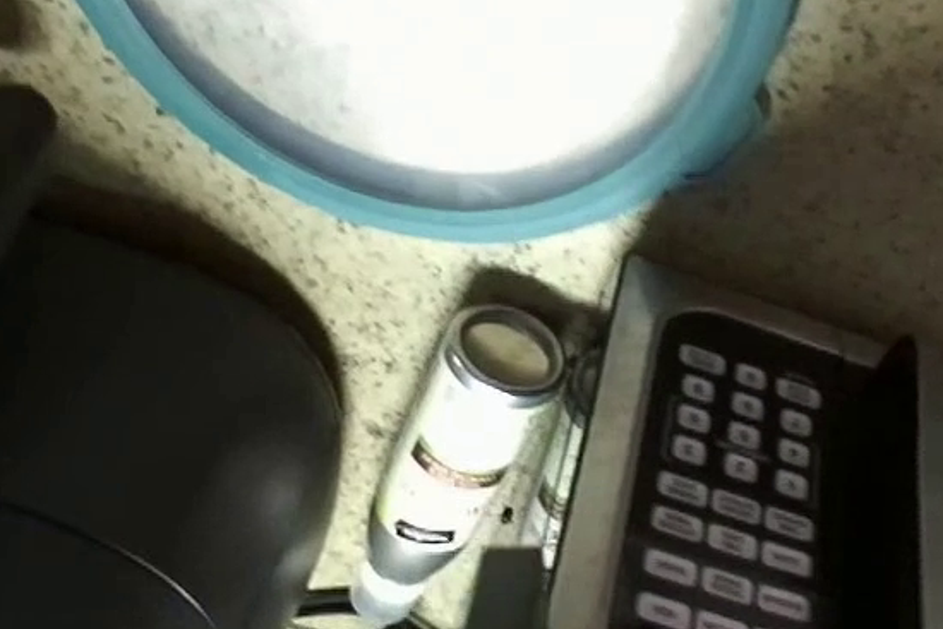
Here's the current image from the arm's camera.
Operator: In the real world, how wide is the smaller bottle at (503,360)?
Robot: 1.9 inches wide.
Operator: How far does the camera sit from the white cap at (381,595)?
Robot: Somewhere near 25.6 inches.
